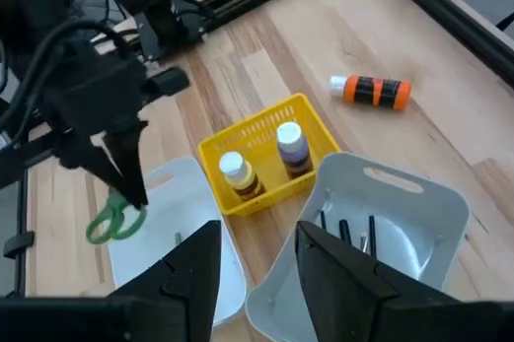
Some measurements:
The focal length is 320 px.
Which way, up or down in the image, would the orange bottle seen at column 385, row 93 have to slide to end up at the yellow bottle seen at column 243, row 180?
down
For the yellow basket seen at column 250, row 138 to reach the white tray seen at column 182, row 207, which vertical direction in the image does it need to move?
down
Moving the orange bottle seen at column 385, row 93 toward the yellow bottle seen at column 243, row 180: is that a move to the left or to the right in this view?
left
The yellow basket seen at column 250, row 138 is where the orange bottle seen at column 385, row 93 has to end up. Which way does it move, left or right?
left
